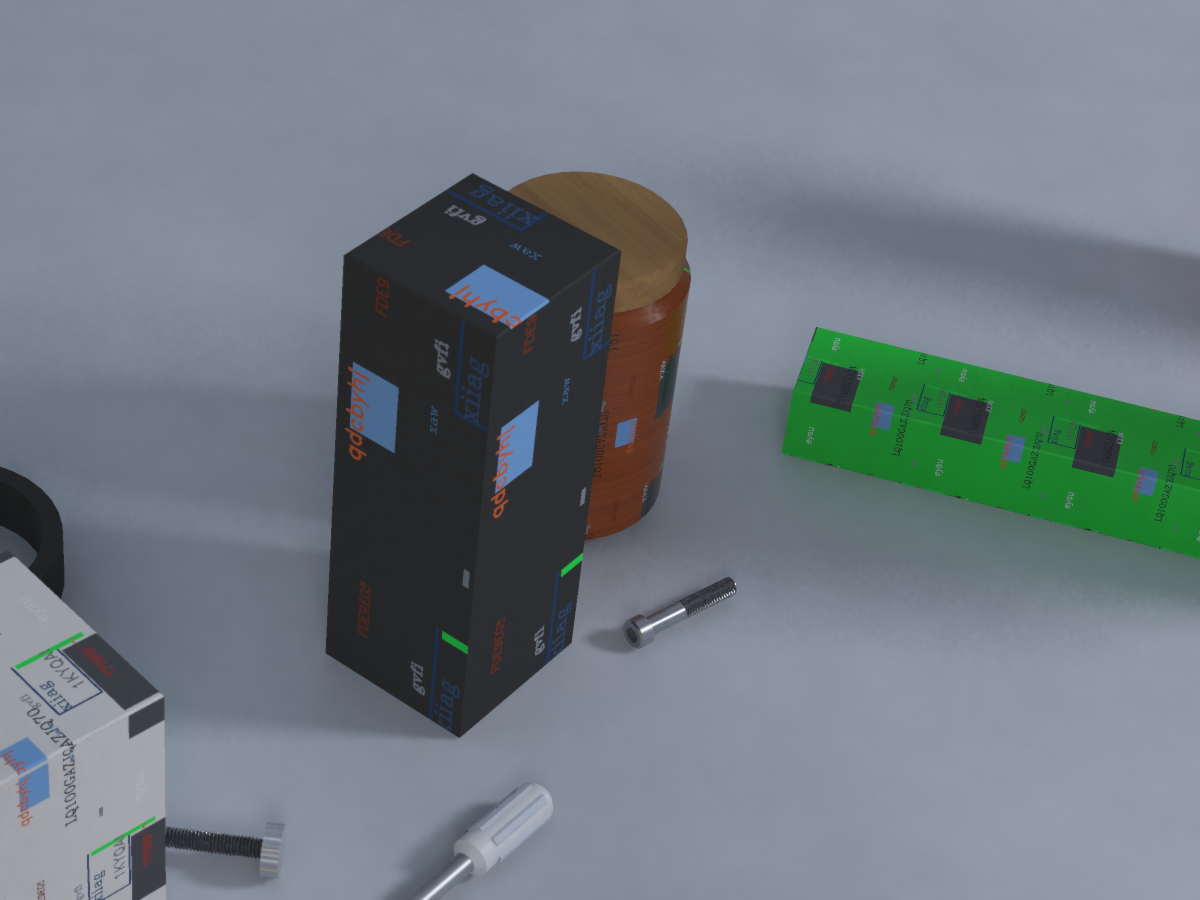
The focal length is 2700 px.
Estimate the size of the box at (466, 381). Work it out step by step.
Real size ≈ 20.6 cm
Opposite edges: (424, 715), (491, 183)
Size in the image = sqrt((491 - 424)^2 + (715 - 183)^2) = 536 px
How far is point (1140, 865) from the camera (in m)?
1.00
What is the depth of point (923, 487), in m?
1.15
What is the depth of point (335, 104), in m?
1.33
